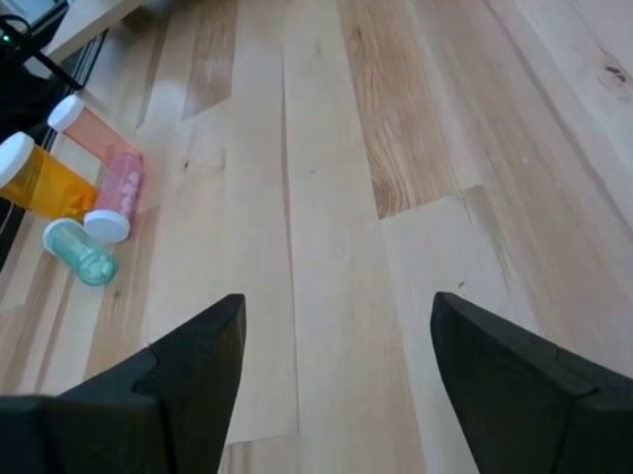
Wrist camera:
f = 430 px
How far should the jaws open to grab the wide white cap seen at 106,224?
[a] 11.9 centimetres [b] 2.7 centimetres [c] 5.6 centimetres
[b]

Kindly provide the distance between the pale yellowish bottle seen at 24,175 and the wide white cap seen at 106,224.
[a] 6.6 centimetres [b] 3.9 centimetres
[a]

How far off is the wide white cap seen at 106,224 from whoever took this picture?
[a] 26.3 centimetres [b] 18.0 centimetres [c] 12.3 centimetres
[a]

